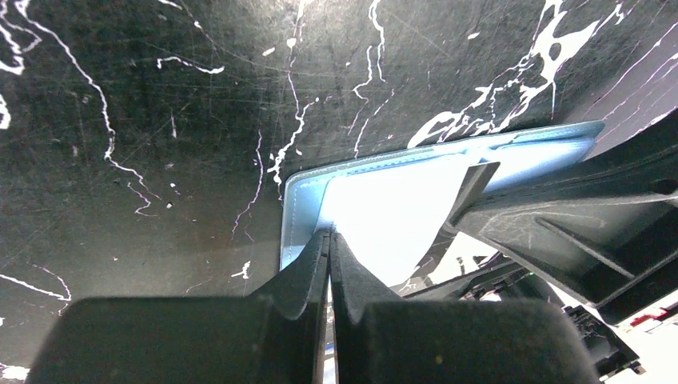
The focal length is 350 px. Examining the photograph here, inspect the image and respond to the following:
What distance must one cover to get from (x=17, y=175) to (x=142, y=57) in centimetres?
4.0

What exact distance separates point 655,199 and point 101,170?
0.634 ft

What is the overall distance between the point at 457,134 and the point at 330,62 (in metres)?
0.072

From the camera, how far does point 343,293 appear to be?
0.080 meters

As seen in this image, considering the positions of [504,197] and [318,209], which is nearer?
[318,209]

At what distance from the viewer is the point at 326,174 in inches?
4.56

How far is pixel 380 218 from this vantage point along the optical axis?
15.4cm

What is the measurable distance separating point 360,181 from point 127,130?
7.5cm

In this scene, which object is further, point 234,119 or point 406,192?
point 406,192

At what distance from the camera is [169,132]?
3.24 inches

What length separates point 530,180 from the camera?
0.564ft

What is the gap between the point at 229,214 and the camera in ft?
0.381

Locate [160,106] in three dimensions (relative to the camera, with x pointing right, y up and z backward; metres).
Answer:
(-0.038, 0.020, -0.076)

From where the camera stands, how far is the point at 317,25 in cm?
7.6

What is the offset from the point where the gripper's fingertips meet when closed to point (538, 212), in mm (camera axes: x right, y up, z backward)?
(97, 10, -8)

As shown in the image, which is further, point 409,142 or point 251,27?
point 409,142

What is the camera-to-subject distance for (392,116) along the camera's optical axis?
0.111 meters

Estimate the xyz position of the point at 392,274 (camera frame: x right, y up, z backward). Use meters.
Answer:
(0.038, -0.050, -0.217)

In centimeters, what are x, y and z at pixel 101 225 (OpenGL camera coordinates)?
(-6.6, -0.8, -9.7)

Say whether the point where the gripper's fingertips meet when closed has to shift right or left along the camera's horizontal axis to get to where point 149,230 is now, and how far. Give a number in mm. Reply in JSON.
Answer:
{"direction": "left", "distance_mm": 55}

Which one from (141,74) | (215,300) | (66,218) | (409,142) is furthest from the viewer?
(409,142)

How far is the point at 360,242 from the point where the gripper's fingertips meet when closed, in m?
0.023

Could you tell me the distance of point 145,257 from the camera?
0.116 metres

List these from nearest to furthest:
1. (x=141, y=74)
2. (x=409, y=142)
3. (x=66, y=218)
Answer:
1. (x=141, y=74)
2. (x=66, y=218)
3. (x=409, y=142)

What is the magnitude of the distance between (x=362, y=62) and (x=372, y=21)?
0.035 feet

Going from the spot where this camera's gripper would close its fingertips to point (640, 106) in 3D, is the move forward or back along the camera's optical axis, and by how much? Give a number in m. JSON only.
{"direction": "forward", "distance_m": 0.041}

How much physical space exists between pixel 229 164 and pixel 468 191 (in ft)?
0.368
